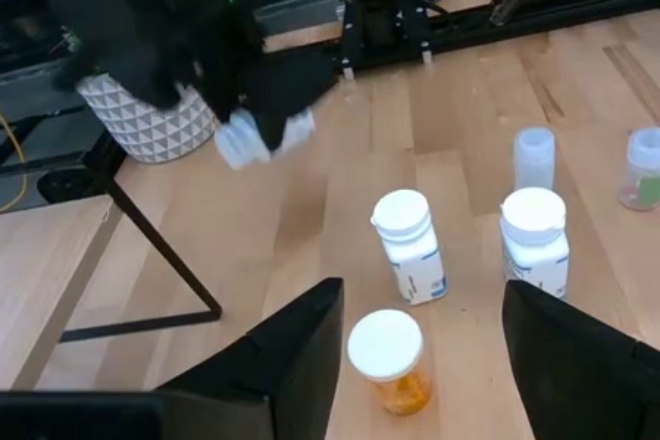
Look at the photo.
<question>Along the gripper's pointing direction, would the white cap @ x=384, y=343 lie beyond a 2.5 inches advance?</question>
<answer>yes</answer>
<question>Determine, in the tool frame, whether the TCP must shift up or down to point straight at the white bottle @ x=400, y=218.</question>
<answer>down</answer>
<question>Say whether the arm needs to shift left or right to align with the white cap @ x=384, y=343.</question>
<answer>left</answer>
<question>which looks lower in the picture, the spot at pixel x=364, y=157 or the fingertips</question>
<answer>the fingertips</answer>
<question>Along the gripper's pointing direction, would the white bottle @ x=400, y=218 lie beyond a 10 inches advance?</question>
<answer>no</answer>
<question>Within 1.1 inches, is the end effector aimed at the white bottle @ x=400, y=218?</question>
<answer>no</answer>
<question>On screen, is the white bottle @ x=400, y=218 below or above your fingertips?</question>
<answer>above</answer>
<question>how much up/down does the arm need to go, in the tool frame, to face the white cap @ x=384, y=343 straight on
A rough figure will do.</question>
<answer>4 inches down</answer>
